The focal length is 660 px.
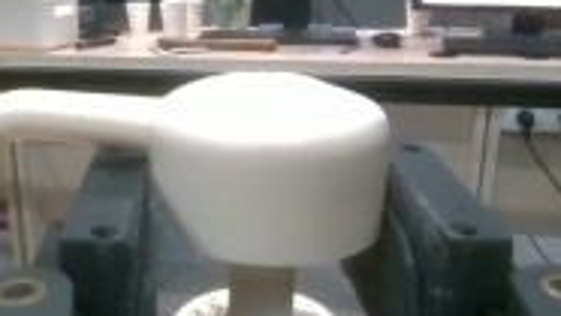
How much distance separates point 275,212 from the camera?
0.08 m

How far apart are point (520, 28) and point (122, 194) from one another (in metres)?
1.86

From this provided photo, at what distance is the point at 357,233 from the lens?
8.6cm

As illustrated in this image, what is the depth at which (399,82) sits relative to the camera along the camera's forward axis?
1.07 m

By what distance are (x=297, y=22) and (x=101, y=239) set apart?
6.459ft

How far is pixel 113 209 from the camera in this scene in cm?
7.9

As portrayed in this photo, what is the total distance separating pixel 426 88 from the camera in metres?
1.07

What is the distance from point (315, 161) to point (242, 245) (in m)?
0.01

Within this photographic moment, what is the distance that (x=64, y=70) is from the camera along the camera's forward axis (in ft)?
3.59

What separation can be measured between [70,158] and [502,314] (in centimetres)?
170.2

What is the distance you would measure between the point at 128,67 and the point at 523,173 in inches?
37.16

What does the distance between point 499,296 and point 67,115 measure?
0.06 m

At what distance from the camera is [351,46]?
171.7 centimetres

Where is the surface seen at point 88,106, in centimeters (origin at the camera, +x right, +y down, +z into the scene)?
(-2.8, -0.7, 9.1)

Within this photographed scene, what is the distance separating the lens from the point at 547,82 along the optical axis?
1.04 meters

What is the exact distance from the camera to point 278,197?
7.9 centimetres

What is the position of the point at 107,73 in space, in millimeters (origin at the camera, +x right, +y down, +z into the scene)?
(-299, -145, 1097)

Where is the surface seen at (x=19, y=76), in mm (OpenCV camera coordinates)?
(-455, -142, 1092)
